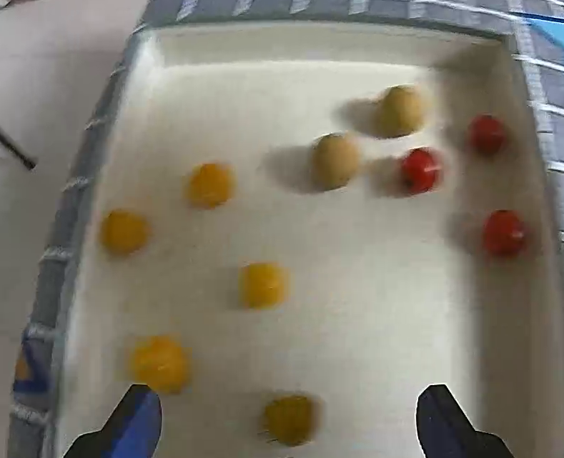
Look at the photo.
lens-to-point (327, 43) distance (m): 0.239
point (378, 6) depth (m): 0.273
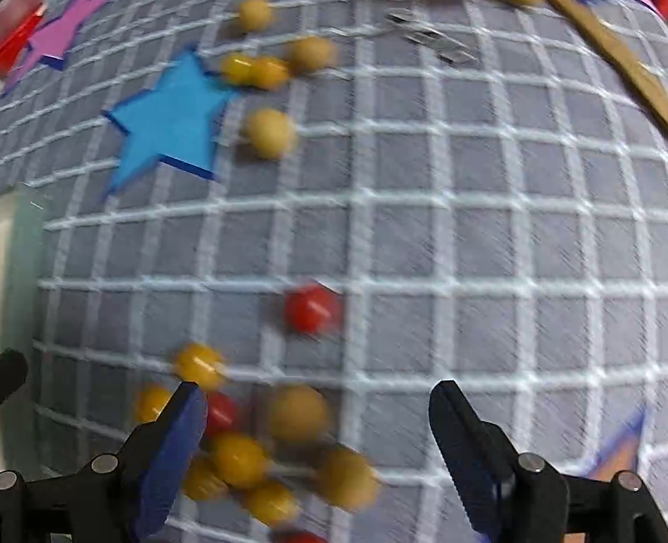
lens-to-point (192, 80) distance (m): 0.224
point (4, 381) depth (m): 0.110
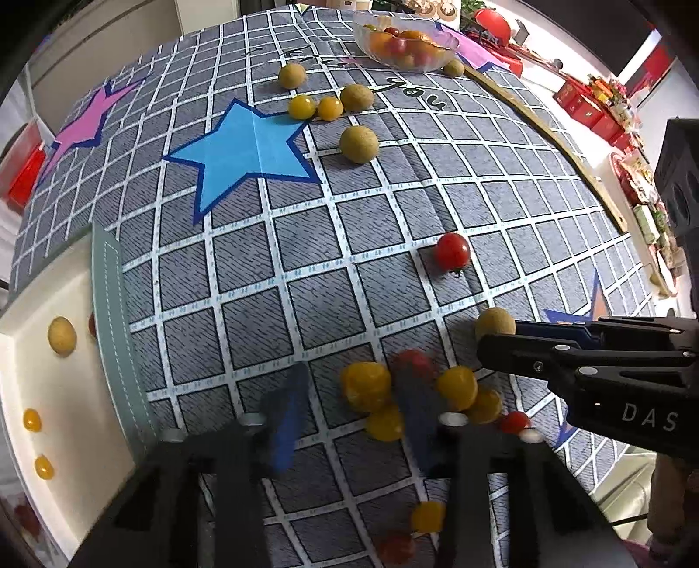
lens-to-point (243, 226) distance (m): 0.150
point (254, 434) depth (m): 0.072
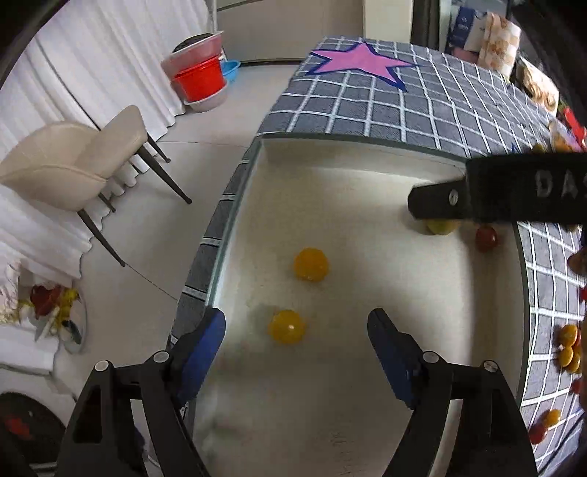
lens-to-point (249, 258) distance (m): 0.159
point (302, 258) depth (m): 0.137
